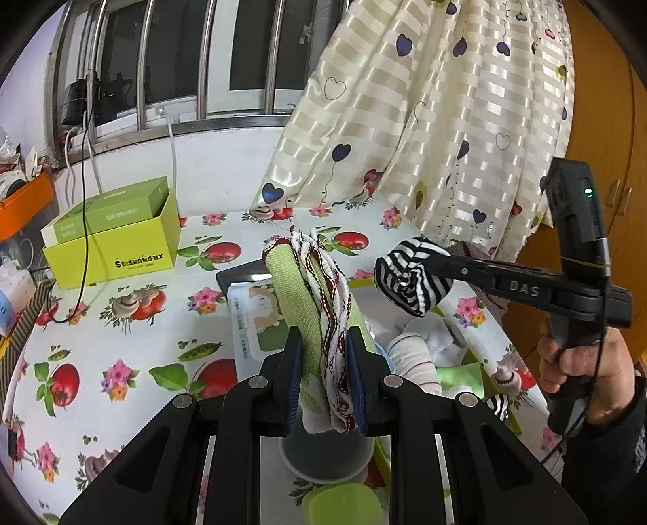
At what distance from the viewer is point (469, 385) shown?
202 mm

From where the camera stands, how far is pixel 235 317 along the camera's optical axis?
23.1 centimetres

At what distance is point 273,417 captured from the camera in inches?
2.64

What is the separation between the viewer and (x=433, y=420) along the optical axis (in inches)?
2.44

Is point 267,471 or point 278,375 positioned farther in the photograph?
point 267,471

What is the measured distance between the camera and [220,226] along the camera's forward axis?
1.610 ft

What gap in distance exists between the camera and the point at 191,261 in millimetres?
388

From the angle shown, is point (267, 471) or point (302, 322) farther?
point (267, 471)

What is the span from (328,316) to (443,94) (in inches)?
24.63

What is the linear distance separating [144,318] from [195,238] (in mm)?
214

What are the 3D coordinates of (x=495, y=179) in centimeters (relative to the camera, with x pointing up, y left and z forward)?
(27.8, -52.9, 58.3)

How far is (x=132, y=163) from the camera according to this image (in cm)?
38.1

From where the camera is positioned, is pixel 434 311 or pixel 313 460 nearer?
pixel 313 460

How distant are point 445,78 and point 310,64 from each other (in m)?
0.330

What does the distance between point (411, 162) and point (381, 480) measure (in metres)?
0.638

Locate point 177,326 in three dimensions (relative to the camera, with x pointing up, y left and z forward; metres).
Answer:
(-0.072, 0.188, 0.279)

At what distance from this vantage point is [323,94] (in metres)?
0.408

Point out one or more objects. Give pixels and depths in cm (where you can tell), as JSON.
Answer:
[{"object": "barred window", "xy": [182, 61]}, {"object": "table", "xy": [121, 335], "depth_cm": 24.6}, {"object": "lime-green box", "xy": [113, 246], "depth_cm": 29.4}, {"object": "folded green cloth", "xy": [297, 299], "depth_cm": 12.2}, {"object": "striped cream curtain", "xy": [445, 121], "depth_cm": 46.2}]
